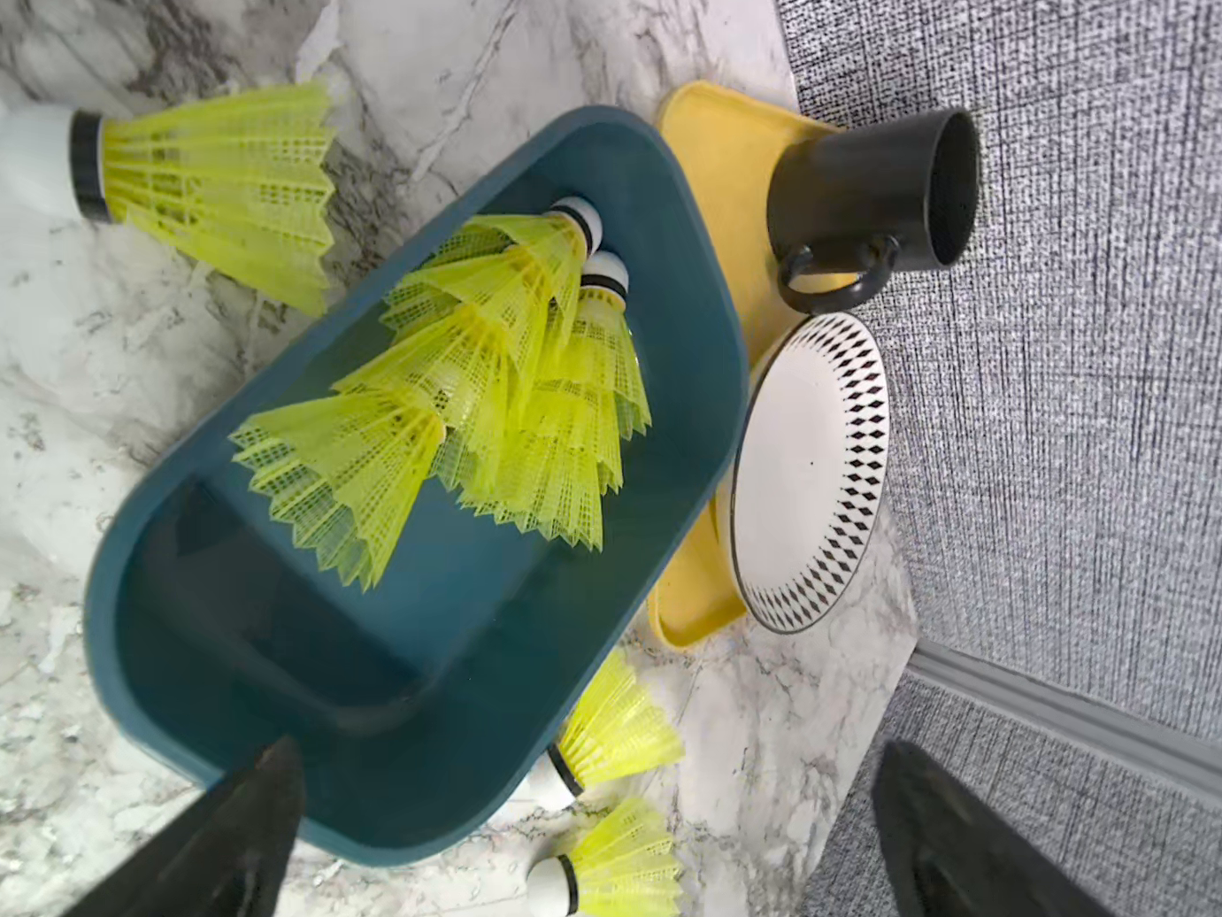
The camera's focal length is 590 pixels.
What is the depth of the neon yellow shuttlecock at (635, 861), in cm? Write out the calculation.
Actual span ≈ 7.0 cm
Endpoints: (554, 857), (680, 864)
Apparent span = √((680 − 554)² + (864 − 857)²) = 126 px
Distance = focal length × actual span ÷ apparent span = 590 × 7.0 ÷ 126 = 32.8 cm
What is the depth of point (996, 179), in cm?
39.5
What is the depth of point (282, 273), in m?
0.167
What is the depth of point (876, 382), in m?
0.440
